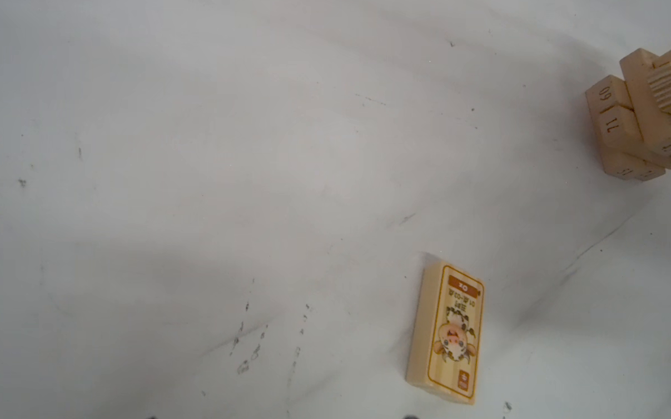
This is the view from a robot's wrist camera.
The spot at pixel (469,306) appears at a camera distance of 0.203 m.
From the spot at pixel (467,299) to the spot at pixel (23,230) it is 0.207 m.
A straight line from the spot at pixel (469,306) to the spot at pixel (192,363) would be 0.140 m long.
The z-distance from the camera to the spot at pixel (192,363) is 0.144 m.
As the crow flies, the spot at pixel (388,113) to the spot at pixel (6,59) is 0.202 m.
